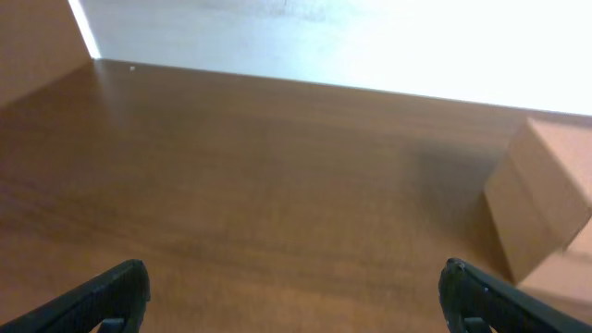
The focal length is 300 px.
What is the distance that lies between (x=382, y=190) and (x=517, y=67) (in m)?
0.365

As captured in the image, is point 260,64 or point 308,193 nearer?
point 308,193

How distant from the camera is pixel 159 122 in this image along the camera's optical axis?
45.7cm

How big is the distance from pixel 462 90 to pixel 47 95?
73.2cm

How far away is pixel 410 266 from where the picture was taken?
0.933 ft

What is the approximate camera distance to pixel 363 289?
265 millimetres

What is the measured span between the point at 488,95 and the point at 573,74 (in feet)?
0.405

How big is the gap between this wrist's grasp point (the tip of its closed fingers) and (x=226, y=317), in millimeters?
180

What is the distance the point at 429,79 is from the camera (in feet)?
1.796

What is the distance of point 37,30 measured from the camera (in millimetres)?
503

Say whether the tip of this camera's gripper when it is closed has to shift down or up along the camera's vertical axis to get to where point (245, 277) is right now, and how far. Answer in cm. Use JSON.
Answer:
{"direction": "down", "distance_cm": 6.5}

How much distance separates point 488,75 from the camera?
0.523 meters

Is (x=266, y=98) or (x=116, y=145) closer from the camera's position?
(x=116, y=145)

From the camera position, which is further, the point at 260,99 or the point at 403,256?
the point at 260,99

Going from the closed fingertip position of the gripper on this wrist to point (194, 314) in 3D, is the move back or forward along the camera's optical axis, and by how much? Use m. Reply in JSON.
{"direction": "forward", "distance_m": 0.147}

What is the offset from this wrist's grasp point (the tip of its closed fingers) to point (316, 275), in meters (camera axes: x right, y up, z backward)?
(0.019, -0.065, -0.179)

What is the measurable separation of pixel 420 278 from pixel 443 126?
29.5cm

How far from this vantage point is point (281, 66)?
585 millimetres

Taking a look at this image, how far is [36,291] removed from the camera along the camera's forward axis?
25.2cm

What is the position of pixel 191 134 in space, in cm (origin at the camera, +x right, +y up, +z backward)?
(-15.4, 4.8, -43.7)

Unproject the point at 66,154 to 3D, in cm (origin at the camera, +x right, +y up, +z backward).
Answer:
(-30.3, 1.6, -39.0)

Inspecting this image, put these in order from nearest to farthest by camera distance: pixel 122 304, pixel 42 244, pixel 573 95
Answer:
pixel 122 304 → pixel 42 244 → pixel 573 95

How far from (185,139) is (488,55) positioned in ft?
1.679

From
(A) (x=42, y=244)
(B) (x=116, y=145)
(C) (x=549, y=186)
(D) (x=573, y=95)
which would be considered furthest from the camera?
(D) (x=573, y=95)

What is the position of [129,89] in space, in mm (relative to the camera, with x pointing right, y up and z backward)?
(-302, 141, -539)

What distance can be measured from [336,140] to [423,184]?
0.444 ft

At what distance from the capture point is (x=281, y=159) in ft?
1.317
